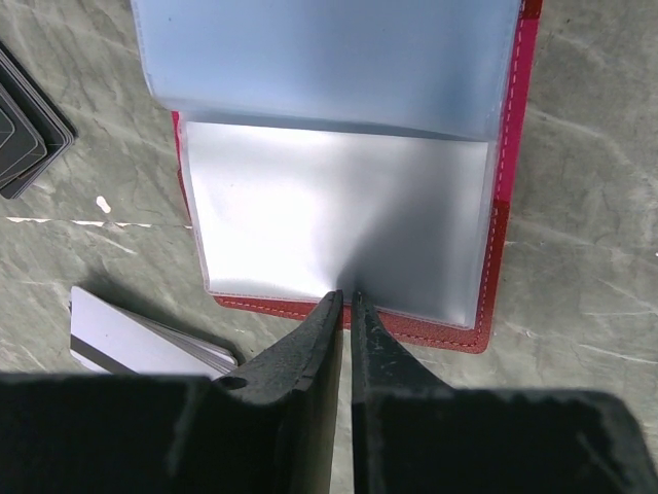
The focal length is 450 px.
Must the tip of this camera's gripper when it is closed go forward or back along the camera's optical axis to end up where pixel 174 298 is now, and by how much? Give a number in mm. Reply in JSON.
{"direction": "forward", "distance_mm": 47}

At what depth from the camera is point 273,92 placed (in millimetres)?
119

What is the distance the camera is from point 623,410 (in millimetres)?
31

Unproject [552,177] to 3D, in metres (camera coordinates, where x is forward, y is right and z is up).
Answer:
(0.112, 0.059, 0.018)

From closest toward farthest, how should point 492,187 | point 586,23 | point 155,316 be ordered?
1. point 586,23
2. point 492,187
3. point 155,316

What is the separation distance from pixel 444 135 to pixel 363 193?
0.033 meters

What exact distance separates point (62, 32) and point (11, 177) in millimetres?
65

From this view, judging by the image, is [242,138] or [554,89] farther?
[242,138]

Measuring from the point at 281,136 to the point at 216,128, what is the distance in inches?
0.75

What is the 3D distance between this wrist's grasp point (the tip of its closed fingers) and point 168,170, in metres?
0.078

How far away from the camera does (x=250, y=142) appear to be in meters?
0.136

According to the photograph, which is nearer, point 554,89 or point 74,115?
point 554,89

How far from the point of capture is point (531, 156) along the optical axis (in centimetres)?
11.2

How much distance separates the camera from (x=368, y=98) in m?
0.110

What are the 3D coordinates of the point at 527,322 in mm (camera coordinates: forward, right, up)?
(138, 64, -24)

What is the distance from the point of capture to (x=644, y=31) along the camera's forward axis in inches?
3.53

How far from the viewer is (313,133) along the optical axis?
0.427ft

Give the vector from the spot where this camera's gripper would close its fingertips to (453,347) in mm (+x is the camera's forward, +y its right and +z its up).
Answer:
(2, 37, -17)

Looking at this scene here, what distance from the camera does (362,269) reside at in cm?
14.6

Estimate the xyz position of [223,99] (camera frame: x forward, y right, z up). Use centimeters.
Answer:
(12.5, -2.9, 4.1)

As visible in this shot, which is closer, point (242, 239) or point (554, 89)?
point (554, 89)

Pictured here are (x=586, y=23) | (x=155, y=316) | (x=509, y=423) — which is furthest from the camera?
(x=155, y=316)

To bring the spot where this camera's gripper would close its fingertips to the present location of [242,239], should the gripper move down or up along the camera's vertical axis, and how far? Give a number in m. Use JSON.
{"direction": "up", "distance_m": 0.021}

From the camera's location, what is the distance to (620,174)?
105mm

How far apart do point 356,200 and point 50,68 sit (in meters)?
0.113
